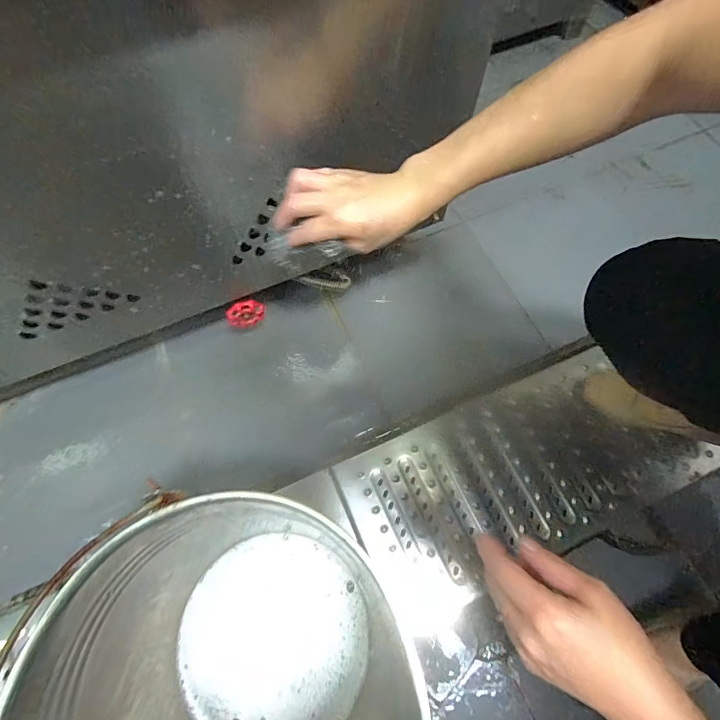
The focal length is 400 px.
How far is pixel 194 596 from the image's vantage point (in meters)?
0.486

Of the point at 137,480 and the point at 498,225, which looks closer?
the point at 137,480

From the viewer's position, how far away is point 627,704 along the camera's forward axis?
8.86 inches

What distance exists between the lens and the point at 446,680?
0.500 metres

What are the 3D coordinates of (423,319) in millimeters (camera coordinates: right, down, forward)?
(111, -71, 705)

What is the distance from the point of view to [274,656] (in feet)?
1.523

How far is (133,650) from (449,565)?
1.252 ft

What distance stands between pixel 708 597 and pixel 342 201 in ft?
2.175

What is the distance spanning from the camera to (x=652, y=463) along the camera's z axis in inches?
24.07

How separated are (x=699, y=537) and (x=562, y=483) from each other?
0.623 feet

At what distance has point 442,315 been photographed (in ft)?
2.323

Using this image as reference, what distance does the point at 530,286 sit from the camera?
70.2 centimetres

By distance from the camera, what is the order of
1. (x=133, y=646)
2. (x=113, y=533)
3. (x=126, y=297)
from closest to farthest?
(x=113, y=533), (x=133, y=646), (x=126, y=297)

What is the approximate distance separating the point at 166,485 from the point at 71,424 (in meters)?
0.175

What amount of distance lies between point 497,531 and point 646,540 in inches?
8.18

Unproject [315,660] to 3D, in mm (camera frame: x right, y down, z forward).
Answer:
(-52, 348, 464)

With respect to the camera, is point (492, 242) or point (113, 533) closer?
point (113, 533)

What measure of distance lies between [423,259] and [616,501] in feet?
1.574

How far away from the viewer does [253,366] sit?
2.222 feet

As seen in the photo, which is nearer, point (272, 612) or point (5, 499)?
point (272, 612)

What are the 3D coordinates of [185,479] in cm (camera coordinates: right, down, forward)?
(-25.6, 17.5, 58.7)

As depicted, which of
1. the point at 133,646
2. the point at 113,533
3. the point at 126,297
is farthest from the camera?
the point at 126,297

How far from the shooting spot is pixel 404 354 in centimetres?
70.1
